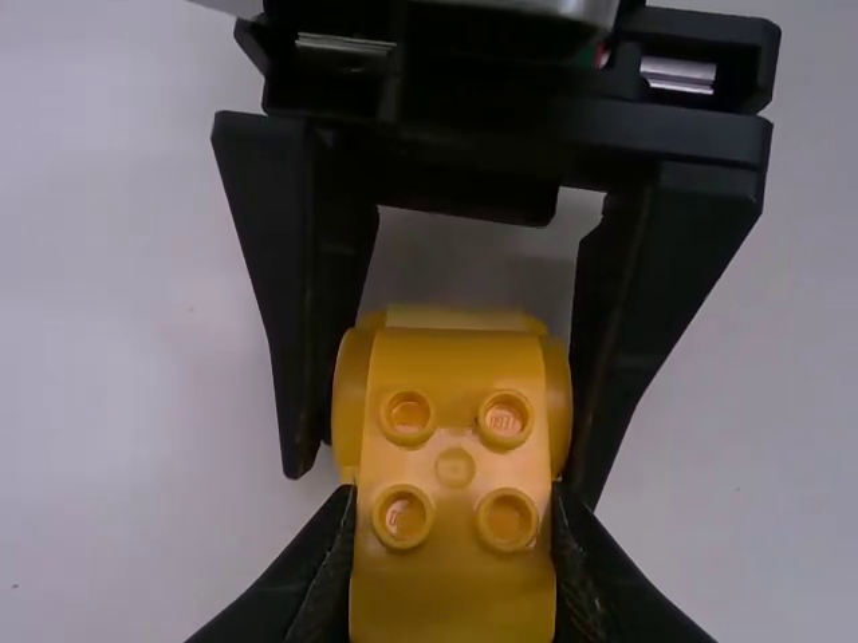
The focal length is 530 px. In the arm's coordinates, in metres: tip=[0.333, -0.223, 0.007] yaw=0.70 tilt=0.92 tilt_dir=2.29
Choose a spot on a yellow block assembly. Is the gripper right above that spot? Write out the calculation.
Yellow block assembly: pixel (455, 457)
Where the gripper would land: (443, 516)
Offset right in the picture ≈ 0.002 m
Offset up in the picture ≈ 0.009 m
Picture right, in the arm's axes = (cos(yaw), sin(yaw)) = (cos(0.70), sin(0.70)) = (0.765, 0.644)
Picture up, in the arm's axes = (-sin(yaw), cos(yaw)) = (-0.644, 0.765)
Move = offset right · picture right + offset up · picture up = 0.002 · (0.765, 0.644) + 0.009 · (-0.644, 0.765) = (-0.004, 0.008) m
Target = tip + move = (0.333, -0.223) + (-0.004, 0.008) = (0.329, -0.215) m
Distance to move = √((-0.004)² + 0.008²) = 0.009 m
Lined up (within 0.02 m)? 0.009 < 0.02, so yes
